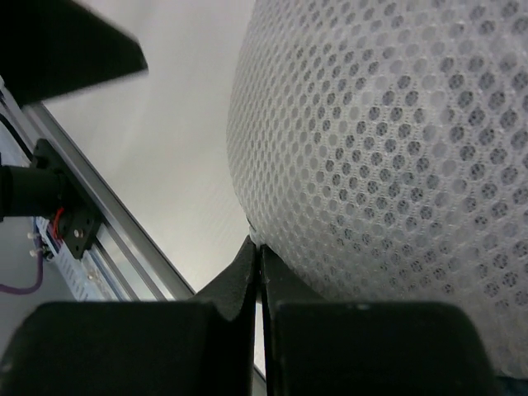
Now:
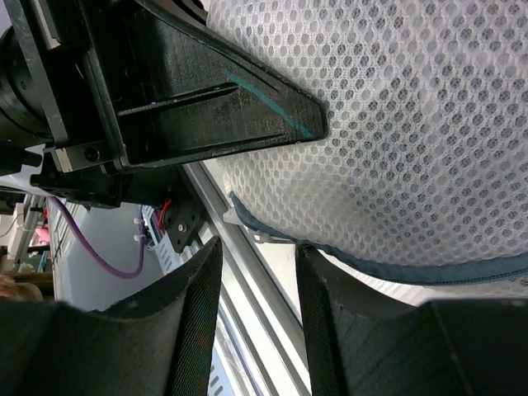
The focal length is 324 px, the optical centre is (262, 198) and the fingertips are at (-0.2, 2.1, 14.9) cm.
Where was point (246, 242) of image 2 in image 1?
[147, 239]
